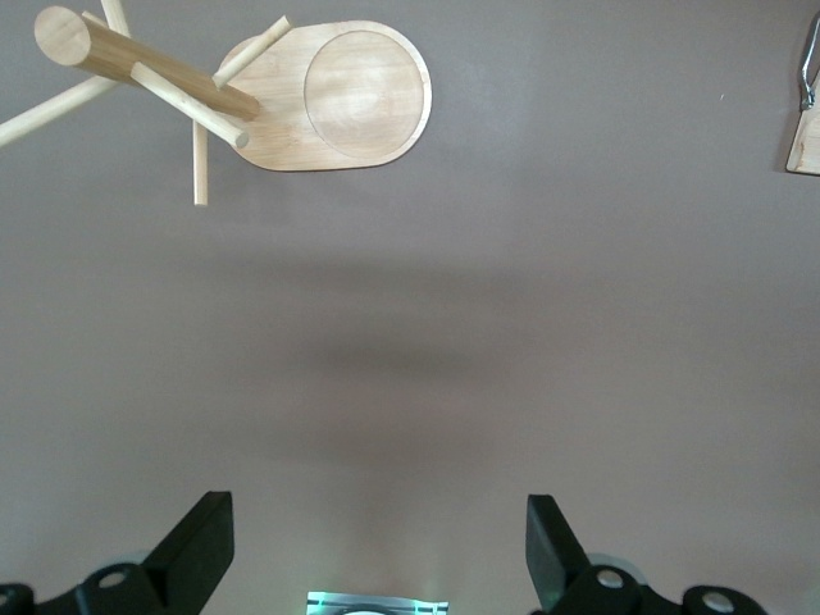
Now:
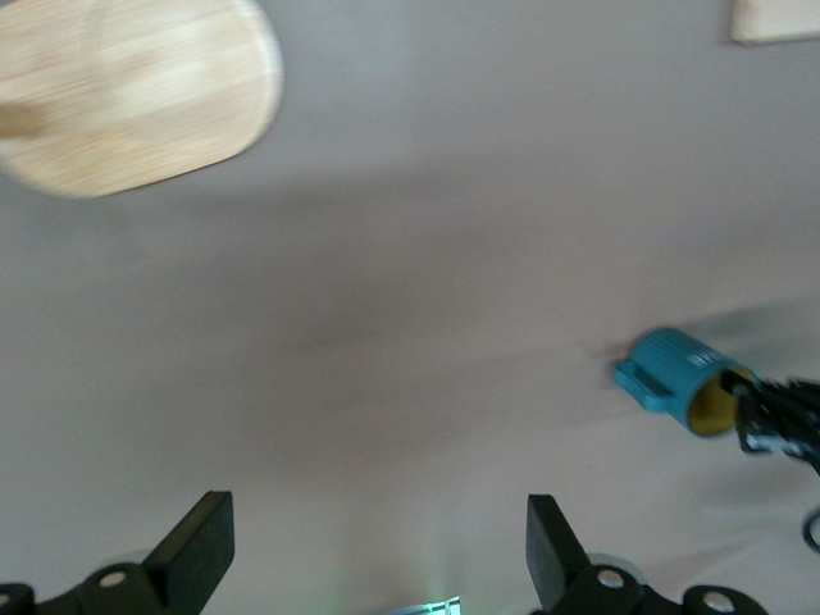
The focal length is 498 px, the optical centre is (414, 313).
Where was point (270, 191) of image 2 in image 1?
[398, 197]
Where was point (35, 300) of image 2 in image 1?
[203, 234]
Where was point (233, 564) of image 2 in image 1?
[268, 501]
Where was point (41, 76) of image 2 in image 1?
[270, 81]
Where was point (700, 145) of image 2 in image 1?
[744, 244]
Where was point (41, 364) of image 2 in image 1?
[188, 284]
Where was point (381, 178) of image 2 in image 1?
[482, 208]
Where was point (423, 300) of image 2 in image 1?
[489, 313]
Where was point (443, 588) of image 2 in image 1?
[437, 587]
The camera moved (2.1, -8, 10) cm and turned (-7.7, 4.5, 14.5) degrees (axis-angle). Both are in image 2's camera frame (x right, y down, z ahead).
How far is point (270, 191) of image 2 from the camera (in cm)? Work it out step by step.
In image 1: (398, 197)
Lens distortion: small
Without the rotation = (398, 197) rotated by (7.7, -4.5, -14.5) degrees = (319, 136)
Disparity in y = 136 - 191 = -55 px
Pixels from centre = 136 - 313 = -177 px
Depth = (focal length * move down - pixels from centre * move ahead) / disparity = (498 * (-8) - (-177) * 10) / (-55) = (-3984 - (-1770)) / (-55) = -2214 / (-55) = 40.3 cm
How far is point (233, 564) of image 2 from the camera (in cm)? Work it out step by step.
In image 1: (268, 501)
Lens distortion: small
Without the rotation = (268, 501) rotated by (7.7, -4.5, -14.5) degrees = (275, 466)
Disparity in y = 466 - 564 = -98 px
Pixels from centre = 466 - 313 = 153 px
Depth = (focal length * move down - pixels from centre * move ahead) / disparity = (498 * (-8) - 153 * 10) / (-98) = (-3984 - 1530) / (-98) = -5514 / (-98) = 56.3 cm
